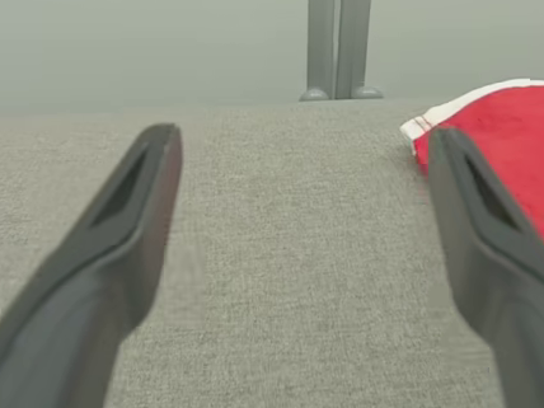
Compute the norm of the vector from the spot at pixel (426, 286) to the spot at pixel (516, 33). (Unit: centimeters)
~59.5 centimeters
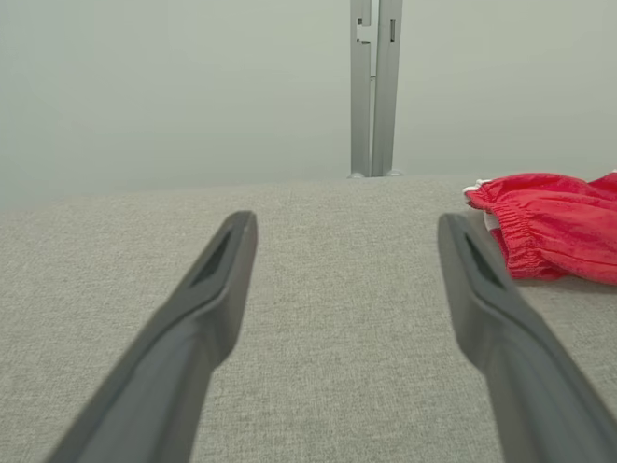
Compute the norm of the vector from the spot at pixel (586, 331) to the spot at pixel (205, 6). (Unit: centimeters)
~65.6 centimeters
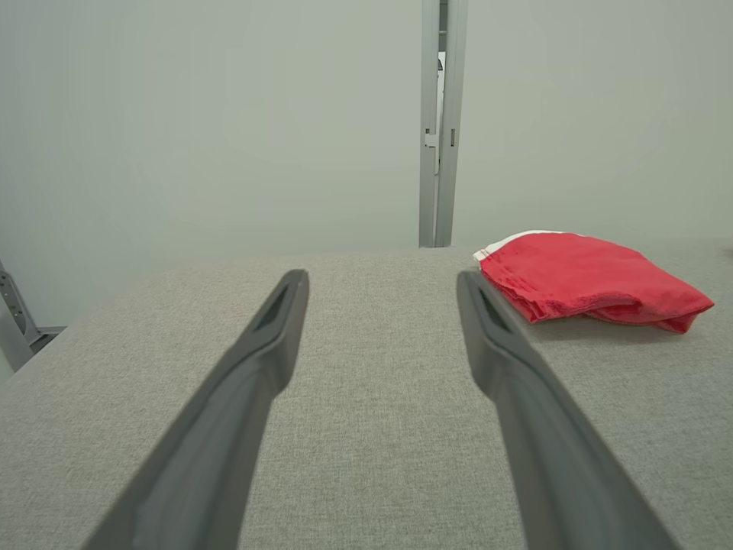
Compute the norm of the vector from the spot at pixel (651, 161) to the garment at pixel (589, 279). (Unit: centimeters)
~68.0 centimeters
